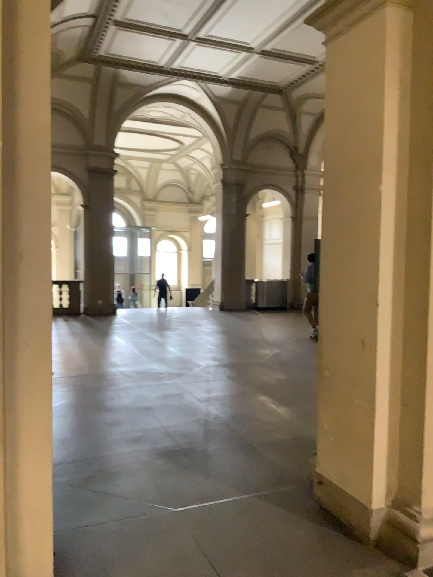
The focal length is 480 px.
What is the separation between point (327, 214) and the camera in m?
3.11

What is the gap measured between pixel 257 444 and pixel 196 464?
2.20 feet

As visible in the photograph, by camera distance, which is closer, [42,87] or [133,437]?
[42,87]

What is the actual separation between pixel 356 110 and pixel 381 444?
194 cm

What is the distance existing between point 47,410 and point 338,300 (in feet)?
5.95

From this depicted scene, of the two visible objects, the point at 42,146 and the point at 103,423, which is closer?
the point at 42,146

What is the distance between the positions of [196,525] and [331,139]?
2.53 meters

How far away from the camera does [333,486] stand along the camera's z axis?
10.0 feet

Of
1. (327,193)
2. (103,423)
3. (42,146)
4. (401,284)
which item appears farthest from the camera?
(103,423)

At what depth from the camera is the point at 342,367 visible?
2984mm

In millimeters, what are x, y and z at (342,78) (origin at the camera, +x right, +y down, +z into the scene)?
(782, -1251, 2971)

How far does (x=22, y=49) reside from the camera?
1.92 metres

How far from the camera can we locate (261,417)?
495cm

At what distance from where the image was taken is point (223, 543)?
9.10ft

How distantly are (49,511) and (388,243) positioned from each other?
220cm

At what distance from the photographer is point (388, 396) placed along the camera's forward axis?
277 cm

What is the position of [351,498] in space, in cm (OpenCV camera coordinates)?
(82, 130, 290)

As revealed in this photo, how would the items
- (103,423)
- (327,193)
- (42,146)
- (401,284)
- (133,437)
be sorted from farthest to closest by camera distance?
(103,423)
(133,437)
(327,193)
(401,284)
(42,146)

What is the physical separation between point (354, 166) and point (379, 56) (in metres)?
0.60

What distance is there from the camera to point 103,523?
2.95 metres

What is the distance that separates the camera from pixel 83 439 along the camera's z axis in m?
4.28

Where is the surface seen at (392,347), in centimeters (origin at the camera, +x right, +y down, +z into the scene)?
(102, 37, 278)

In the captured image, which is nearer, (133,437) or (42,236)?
(42,236)
